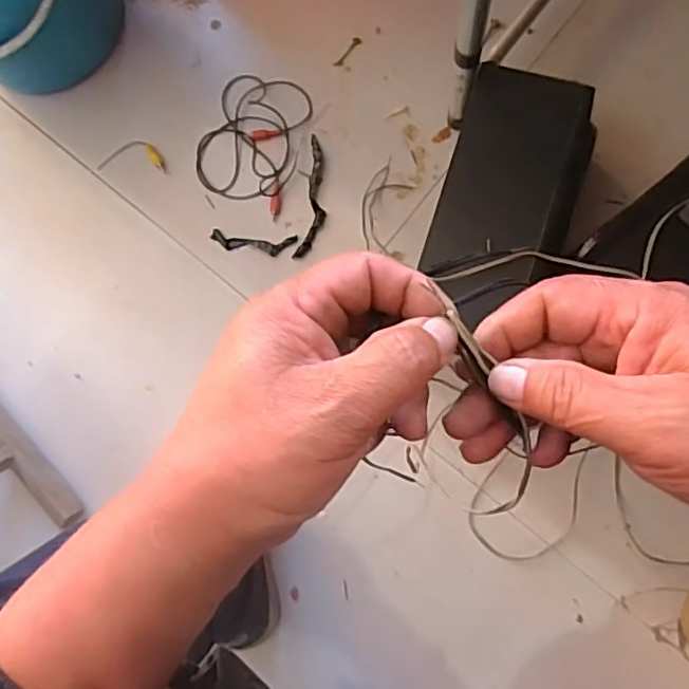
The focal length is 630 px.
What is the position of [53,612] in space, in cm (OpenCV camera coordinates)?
(-9.4, 8.7, 20.5)

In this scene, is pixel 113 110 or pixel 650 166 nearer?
pixel 650 166

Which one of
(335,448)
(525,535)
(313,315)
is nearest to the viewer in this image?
(335,448)

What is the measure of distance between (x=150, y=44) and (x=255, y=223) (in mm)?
275

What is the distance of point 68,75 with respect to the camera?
2.613 feet

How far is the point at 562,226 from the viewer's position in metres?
0.625

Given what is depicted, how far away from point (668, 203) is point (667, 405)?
455mm

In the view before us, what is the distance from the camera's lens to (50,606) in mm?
206

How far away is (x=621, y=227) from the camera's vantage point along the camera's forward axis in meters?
0.607

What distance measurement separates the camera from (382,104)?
759mm

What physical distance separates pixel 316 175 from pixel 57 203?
0.328m

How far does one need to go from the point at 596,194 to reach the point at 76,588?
0.693 meters

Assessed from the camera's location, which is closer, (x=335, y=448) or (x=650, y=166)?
(x=335, y=448)

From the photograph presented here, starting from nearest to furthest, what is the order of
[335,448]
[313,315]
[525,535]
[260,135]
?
[335,448], [313,315], [525,535], [260,135]

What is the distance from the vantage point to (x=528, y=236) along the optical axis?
611mm

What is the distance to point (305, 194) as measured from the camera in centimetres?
76.3

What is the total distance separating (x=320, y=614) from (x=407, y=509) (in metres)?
0.154

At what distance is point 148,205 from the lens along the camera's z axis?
0.784 meters

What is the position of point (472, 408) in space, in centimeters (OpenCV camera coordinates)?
(5.2, 2.6, 25.6)

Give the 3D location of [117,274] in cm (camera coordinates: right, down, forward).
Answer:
(-28.1, -8.7, 78.5)

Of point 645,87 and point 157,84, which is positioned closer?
point 645,87

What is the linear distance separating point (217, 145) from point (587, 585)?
662 millimetres

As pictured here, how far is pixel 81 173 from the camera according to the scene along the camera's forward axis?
2.602 feet
